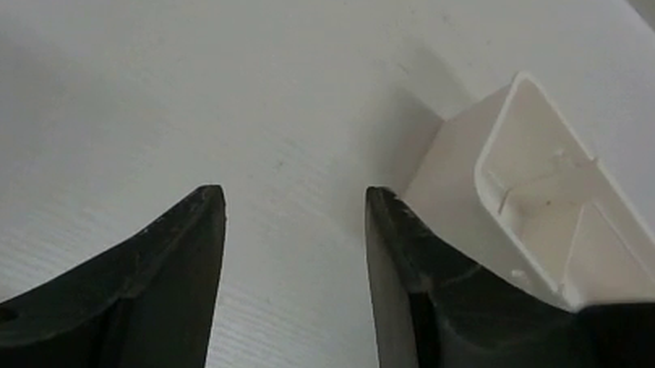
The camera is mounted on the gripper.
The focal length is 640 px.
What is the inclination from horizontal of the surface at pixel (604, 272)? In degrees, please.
84
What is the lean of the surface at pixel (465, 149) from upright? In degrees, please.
10
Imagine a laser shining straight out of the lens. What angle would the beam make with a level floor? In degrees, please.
48
